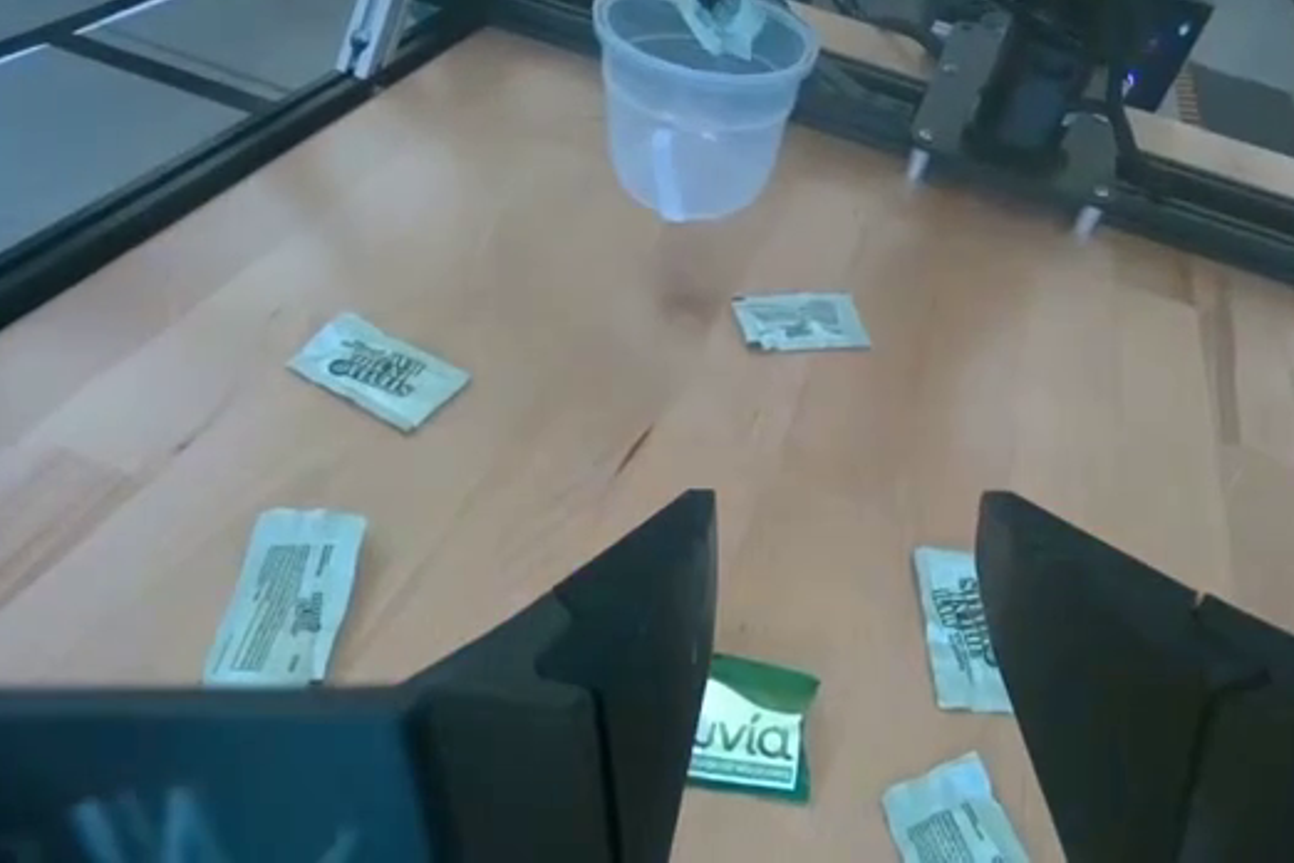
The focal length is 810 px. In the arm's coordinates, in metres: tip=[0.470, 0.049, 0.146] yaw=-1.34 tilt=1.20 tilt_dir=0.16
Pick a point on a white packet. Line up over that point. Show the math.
White packet: at (301, 564)
Where the gripper would land: below the picture
Offset right in the picture ≈ -0.131 m
Offset up in the picture ≈ 0.084 m
Picture right, in the arm's axes = (cos(yaw), sin(yaw)) = (cos(-1.34), sin(-1.34)) = (0.229, -0.973)
Picture up, in the arm's axes = (-sin(yaw), cos(yaw)) = (0.973, 0.229)
Move = offset right × picture right + offset up × picture up = -0.131 × (0.229, -0.973) + 0.084 × (0.973, 0.229) = (0.052, 0.147) m
Target = tip + move = (0.470, 0.049) + (0.052, 0.147) = (0.522, 0.196) m
Distance to move = √(0.052² + 0.147²) = 0.156 m
Already lined up (within 0.02 m)? 0.156 ≥ 0.02, so no
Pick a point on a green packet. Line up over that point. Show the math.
Green packet: at (752, 760)
Where the gripper would land: below the picture
Offset right in the picture ≈ 0.013 m
Offset up in the picture ≈ 0.036 m
Picture right, in the arm's axes = (cos(yaw), sin(yaw)) = (cos(-1.34), sin(-1.34)) = (0.229, -0.973)
Picture up, in the arm's axes = (-sin(yaw), cos(yaw)) = (0.973, 0.229)
Move = offset right × picture right + offset up × picture up = 0.013 × (0.229, -0.973) + 0.036 × (0.973, 0.229) = (0.038, -0.004) m
Target = tip + move = (0.470, 0.049) + (0.038, -0.004) = (0.508, 0.045) m
Distance to move = √(0.038² + (-0.004)²) = 0.038 m
Already lined up (within 0.02 m)? 0.038 ≥ 0.02, so no
